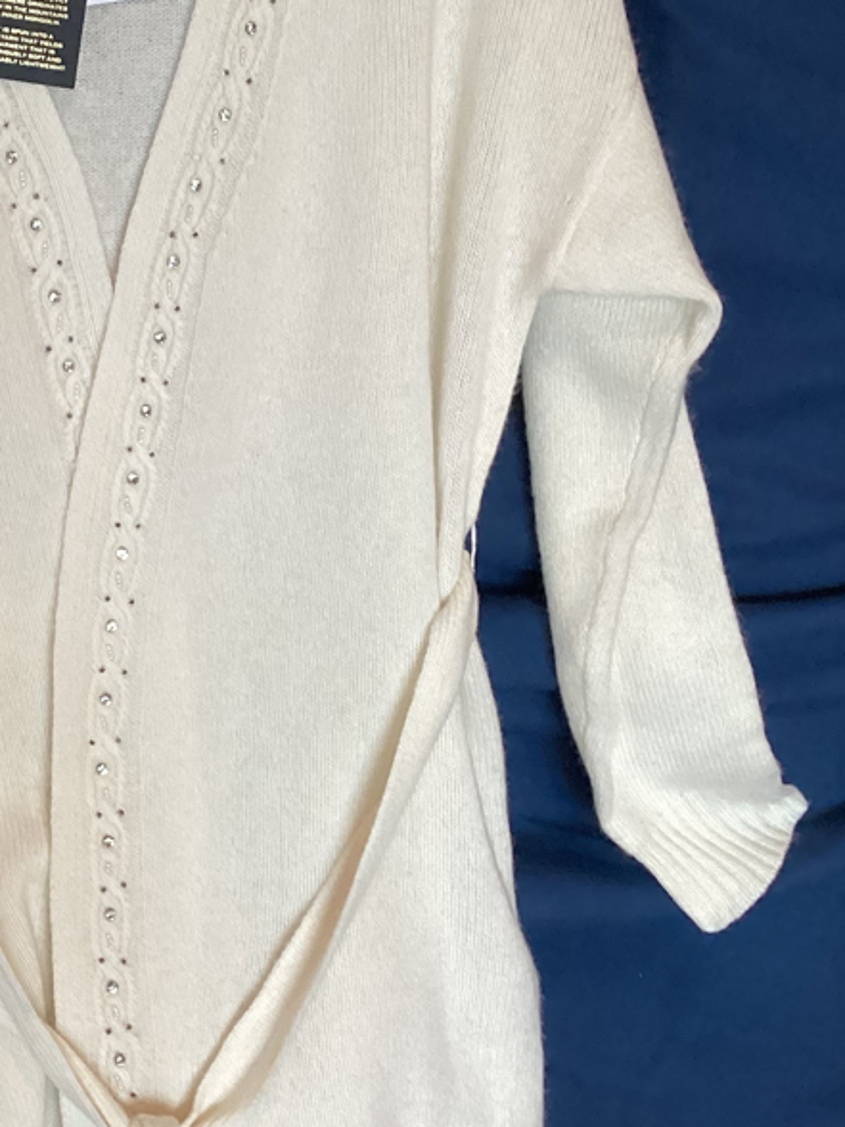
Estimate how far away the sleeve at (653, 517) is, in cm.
91.5
